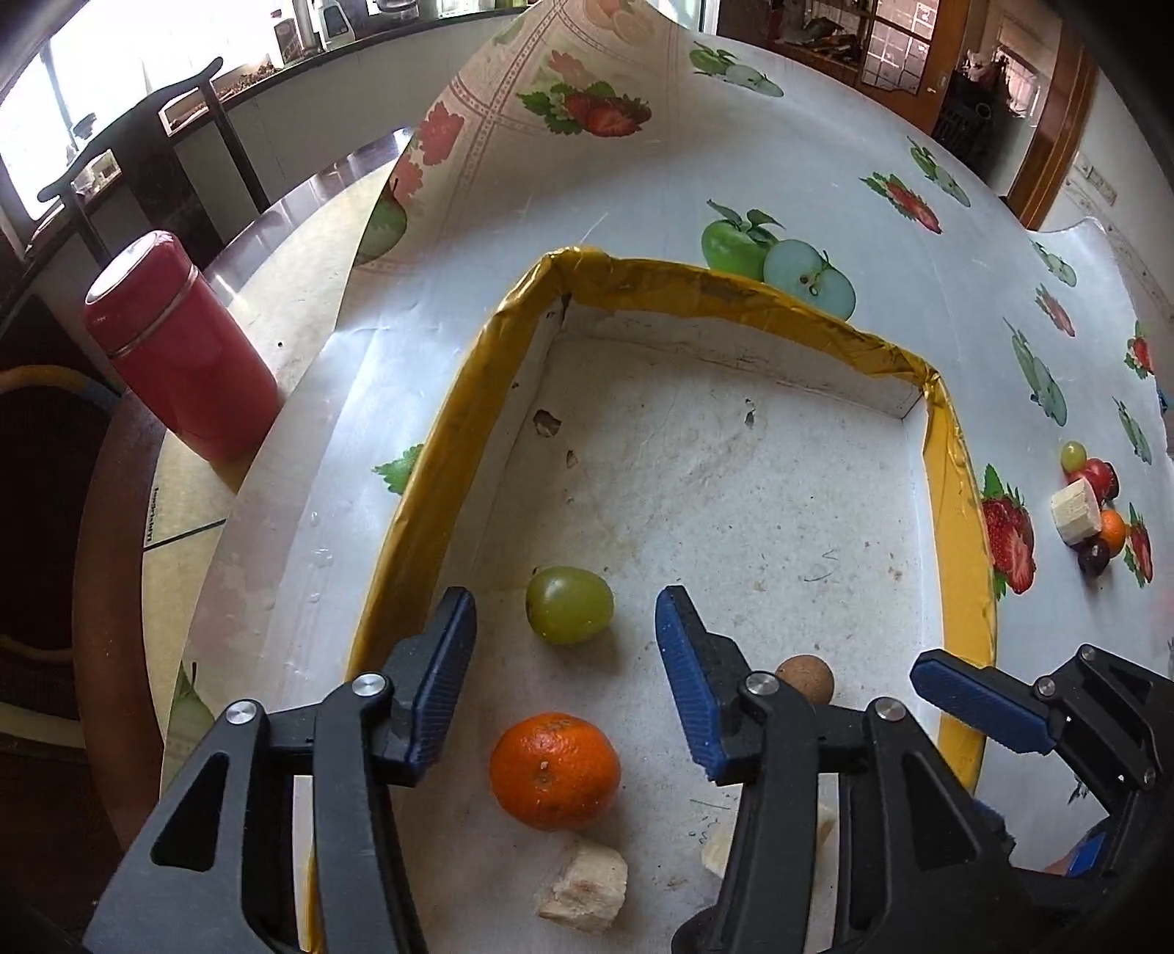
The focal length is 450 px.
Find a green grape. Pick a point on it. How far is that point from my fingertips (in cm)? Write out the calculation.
Where the fingertips would meet: at (562, 599), depth ≈ 13.1 cm
Green grape: at (569, 601), depth ≈ 12.7 cm
Forward = object depth − fingertip depth = 12.7 − 13.1 = -0.4 cm
Right of the fingertips ≈ 0.2 cm
Down from the fingertips ≈ 0.0 cm
Straight-line distance = √(forward² + right² + down²) = √((-0.4)² + 0.2² + 0.0²) = 0.4 cm
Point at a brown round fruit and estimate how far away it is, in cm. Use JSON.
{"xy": [805, 674], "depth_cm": 11.4}
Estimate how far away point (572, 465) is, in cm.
16.7
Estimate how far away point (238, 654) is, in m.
0.125
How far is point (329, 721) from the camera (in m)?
0.064
